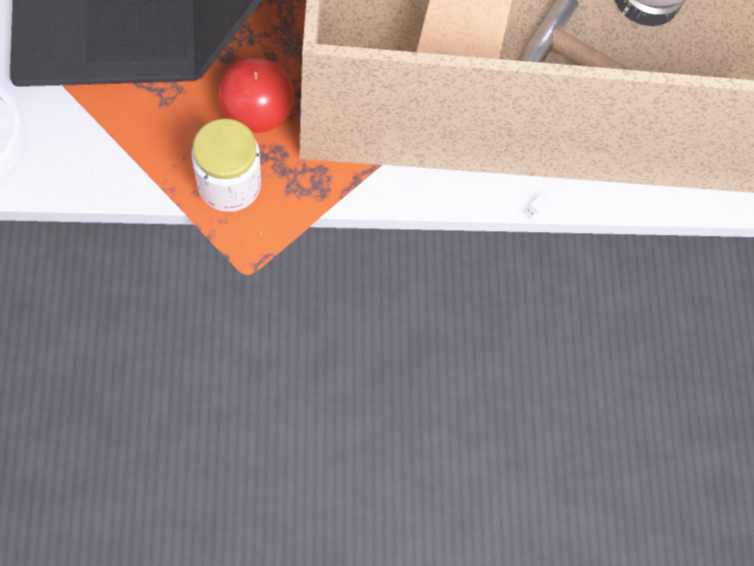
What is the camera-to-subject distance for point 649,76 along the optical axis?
970 mm

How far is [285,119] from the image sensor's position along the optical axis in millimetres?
1131

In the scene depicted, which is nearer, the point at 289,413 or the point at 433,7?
the point at 433,7

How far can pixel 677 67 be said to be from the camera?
1.23 m

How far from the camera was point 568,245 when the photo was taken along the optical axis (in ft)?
6.06

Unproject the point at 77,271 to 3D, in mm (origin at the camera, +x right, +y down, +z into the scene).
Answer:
(-513, -20, 1753)

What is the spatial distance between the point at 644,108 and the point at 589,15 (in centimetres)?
27.8

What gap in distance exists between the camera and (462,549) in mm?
1654

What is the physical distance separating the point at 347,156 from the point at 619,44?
37.0cm

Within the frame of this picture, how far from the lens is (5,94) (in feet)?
3.65

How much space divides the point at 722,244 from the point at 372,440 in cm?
74.1

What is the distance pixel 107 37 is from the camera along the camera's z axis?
3.836 feet

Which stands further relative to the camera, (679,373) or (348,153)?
(679,373)

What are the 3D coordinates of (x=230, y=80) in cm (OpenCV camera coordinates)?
(-15.8, -21.8, 110.3)

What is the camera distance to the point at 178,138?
114.9 cm

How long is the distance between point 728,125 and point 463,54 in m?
0.29

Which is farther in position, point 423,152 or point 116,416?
point 116,416
